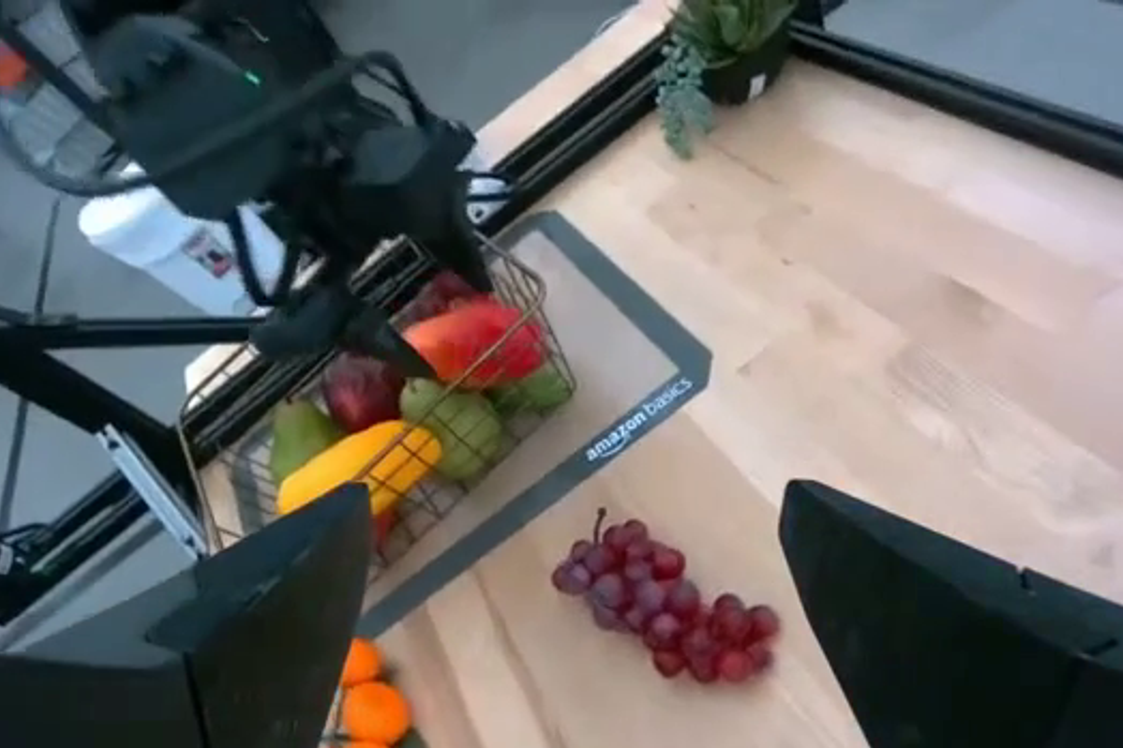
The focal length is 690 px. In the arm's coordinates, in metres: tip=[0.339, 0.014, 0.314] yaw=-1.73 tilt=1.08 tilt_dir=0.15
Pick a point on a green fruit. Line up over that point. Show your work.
Green fruit: pixel (459, 419)
Spot straight below the gripper: below the picture
Gap right in the picture: about -0.197 m
Gap up in the picture: about 0.232 m
Picture right, in the arm's axes = (cos(yaw), sin(yaw)) = (cos(-1.73), sin(-1.73)) = (-0.159, -0.987)
Picture up, in the arm's axes = (-sin(yaw), cos(yaw)) = (0.987, -0.159)
Move = gap right * picture right + gap up * picture up = -0.197 * (-0.159, -0.987) + 0.232 * (0.987, -0.159) = (0.260, 0.158) m
Target = tip + move = (0.339, 0.014) + (0.260, 0.158) = (0.599, 0.172) m
Length of the move = sqrt(0.260^2 + 0.158^2) = 0.304 m
Lined up before moving (within 0.02 m)? 0.304 >= 0.02, so no
